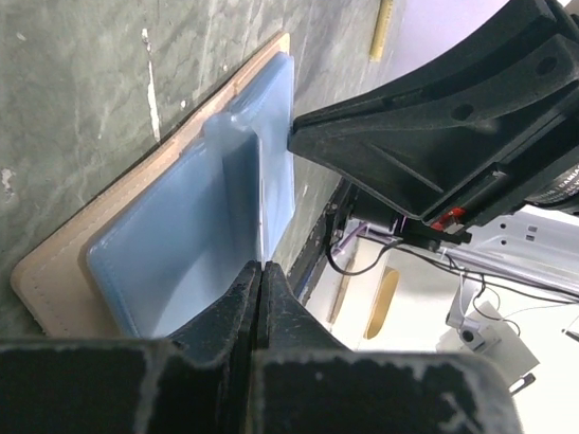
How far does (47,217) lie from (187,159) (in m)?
0.050

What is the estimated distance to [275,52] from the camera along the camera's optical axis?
19.0 cm

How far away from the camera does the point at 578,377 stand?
919 millimetres

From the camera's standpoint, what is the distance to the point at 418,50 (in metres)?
0.696

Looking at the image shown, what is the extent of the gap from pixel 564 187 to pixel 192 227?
0.178 metres

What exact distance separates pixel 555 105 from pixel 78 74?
0.166m

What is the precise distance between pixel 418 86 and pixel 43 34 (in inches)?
6.19

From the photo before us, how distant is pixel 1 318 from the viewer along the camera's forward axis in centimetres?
8.8

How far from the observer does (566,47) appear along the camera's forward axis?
15.5 centimetres

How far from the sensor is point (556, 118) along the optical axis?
0.167 m

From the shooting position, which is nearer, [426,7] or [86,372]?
[86,372]

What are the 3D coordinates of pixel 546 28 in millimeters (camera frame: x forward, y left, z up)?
(171, -106, 78)

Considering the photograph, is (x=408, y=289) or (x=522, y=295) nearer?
(x=522, y=295)

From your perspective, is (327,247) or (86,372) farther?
(327,247)

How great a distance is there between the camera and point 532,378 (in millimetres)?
692

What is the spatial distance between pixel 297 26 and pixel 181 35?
0.348 ft

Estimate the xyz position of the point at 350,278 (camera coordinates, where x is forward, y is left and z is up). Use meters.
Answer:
(1.010, -0.149, -0.151)

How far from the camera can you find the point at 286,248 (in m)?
0.324

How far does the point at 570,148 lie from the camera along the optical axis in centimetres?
16.9

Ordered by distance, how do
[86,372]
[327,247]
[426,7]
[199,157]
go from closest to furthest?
[86,372] → [199,157] → [327,247] → [426,7]

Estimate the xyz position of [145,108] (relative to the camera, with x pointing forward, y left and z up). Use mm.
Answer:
(115, 40, 30)

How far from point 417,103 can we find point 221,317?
5.67 inches

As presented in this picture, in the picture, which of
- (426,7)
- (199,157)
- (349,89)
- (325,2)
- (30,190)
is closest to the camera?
(30,190)
